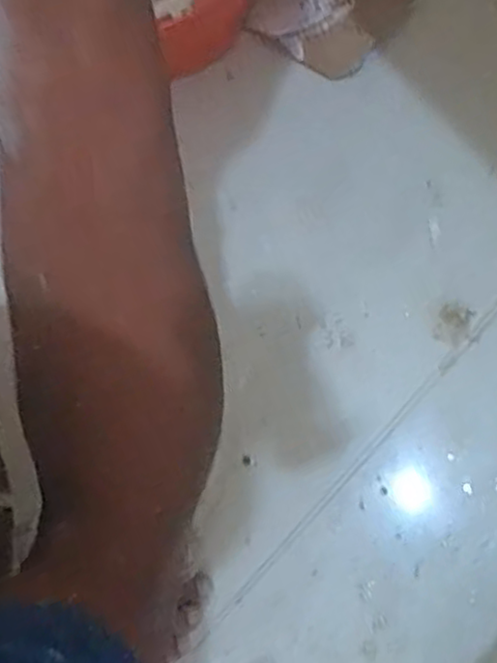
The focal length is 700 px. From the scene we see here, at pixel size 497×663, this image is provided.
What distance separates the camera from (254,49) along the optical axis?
60.4 cm

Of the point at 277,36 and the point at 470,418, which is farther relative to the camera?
the point at 277,36

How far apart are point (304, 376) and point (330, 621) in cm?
18.1

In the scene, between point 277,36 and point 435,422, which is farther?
point 277,36

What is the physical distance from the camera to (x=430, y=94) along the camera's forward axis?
579 mm

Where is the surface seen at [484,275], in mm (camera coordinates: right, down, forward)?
(196, -47, 555)

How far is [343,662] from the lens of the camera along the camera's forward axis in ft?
1.74

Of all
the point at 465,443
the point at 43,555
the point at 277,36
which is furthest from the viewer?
the point at 277,36

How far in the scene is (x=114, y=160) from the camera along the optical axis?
0.23 m

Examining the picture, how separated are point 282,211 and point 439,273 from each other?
0.14 m

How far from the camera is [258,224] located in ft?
1.93

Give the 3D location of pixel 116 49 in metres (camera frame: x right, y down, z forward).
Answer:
(-0.036, -0.081, 0.204)

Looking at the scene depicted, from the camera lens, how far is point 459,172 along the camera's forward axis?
22.54 inches

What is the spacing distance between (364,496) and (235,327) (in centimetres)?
16.6

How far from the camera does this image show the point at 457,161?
573 mm

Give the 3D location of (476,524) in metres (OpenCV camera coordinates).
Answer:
(0.177, 0.146, 0.532)

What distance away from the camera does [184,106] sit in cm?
59.8

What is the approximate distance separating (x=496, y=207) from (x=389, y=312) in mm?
129

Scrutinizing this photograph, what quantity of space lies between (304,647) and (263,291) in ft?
0.88

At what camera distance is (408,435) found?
54.4 centimetres

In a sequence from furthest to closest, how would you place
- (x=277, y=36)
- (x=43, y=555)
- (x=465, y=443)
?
(x=277, y=36)
(x=465, y=443)
(x=43, y=555)

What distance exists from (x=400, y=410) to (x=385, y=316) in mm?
77
